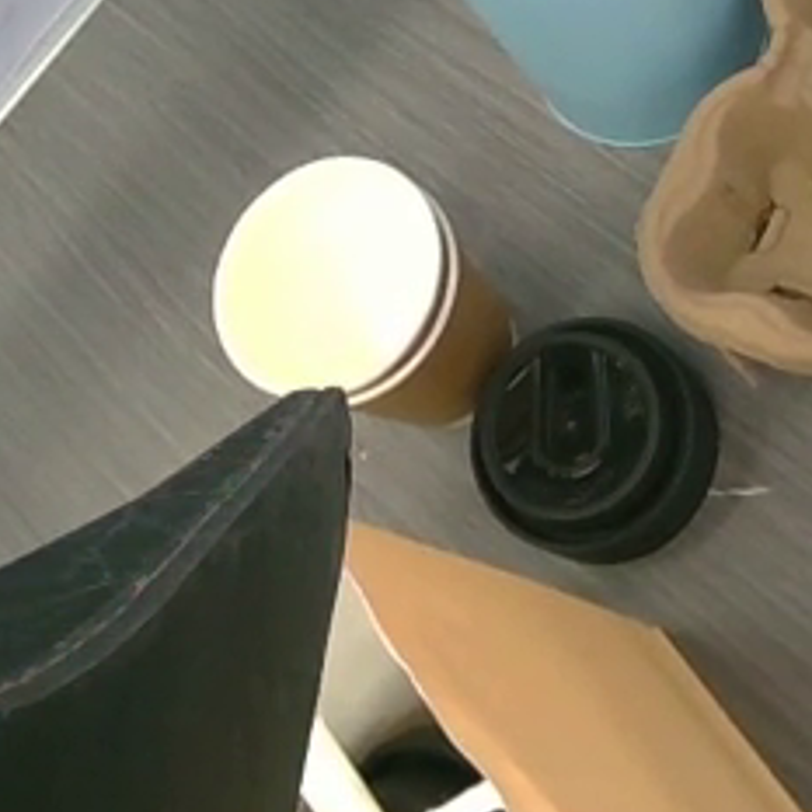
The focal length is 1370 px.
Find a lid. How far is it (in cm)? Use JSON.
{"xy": [597, 426], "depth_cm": 49.3}
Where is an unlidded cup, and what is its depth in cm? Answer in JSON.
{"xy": [350, 294], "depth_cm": 46.9}
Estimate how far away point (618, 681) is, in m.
0.372
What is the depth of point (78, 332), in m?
0.635
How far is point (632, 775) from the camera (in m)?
0.304
